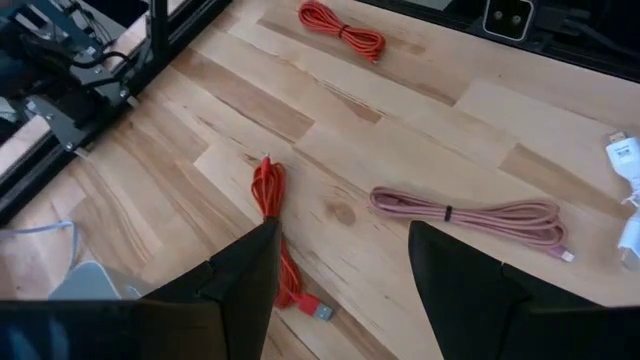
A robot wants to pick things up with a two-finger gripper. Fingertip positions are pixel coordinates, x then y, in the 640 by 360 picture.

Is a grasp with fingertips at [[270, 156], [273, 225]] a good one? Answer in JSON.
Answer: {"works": true}

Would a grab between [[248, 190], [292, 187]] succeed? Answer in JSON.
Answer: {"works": true}

